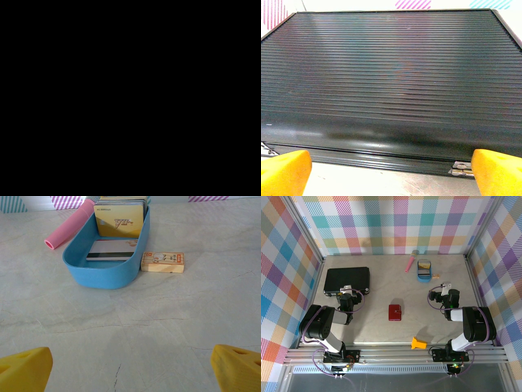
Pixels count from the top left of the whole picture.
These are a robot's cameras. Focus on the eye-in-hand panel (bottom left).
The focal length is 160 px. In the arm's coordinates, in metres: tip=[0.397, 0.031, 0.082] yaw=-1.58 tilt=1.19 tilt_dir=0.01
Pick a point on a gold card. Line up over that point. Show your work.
Gold card: pixel (119, 221)
Spot straight below the gripper: (136, 384)
Offset right in the image ≈ -0.019 m
Offset up in the image ≈ 0.245 m
Image right, in the arm's axes = (cos(yaw), sin(yaw)) = (cos(-1.58), sin(-1.58)) = (-0.009, -1.000)
Image up, in the arm's axes = (-sin(yaw), cos(yaw)) = (1.000, -0.009)
Move = offset right × image right + offset up × image up = -0.019 × (-0.009, -1.000) + 0.245 × (1.000, -0.009) = (0.245, 0.017) m
New position = tip + move = (0.397, 0.031) + (0.245, 0.017) = (0.642, 0.048) m
Length of the move = √(0.245² + 0.017²) = 0.246 m
Lined up already (within 0.02 m)? 0.246 ≥ 0.02, so no
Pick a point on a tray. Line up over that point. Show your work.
Tray: pixel (106, 277)
Spot straight below the gripper: (136, 384)
Offset right in the image ≈ -0.032 m
Offset up in the image ≈ 0.112 m
Image right, in the arm's axes = (cos(yaw), sin(yaw)) = (cos(-1.58), sin(-1.58)) = (-0.009, -1.000)
Image up, in the arm's axes = (-sin(yaw), cos(yaw)) = (1.000, -0.009)
Move = offset right × image right + offset up × image up = -0.032 × (-0.009, -1.000) + 0.112 × (1.000, -0.009) = (0.112, 0.031) m
New position = tip + move = (0.397, 0.031) + (0.112, 0.031) = (0.509, 0.062) m
Length of the move = √(0.112² + 0.031²) = 0.116 m
Lined up already (within 0.02 m)? 0.116 ≥ 0.02, so no
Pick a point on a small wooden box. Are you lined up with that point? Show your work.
Small wooden box: pixel (161, 261)
Spot straight below the gripper: (136, 384)
Offset right in the image ≈ 0.043 m
Offset up in the image ≈ 0.150 m
Image right, in the arm's axes = (cos(yaw), sin(yaw)) = (cos(-1.58), sin(-1.58)) = (-0.009, -1.000)
Image up, in the arm's axes = (-sin(yaw), cos(yaw)) = (1.000, -0.009)
Move = offset right × image right + offset up × image up = 0.043 × (-0.009, -1.000) + 0.150 × (1.000, -0.009) = (0.150, -0.044) m
New position = tip + move = (0.397, 0.031) + (0.150, -0.044) = (0.547, -0.013) m
Length of the move = √(0.150² + (-0.044)²) = 0.156 m
Lined up (within 0.02 m)? 0.156 ≥ 0.02, so no
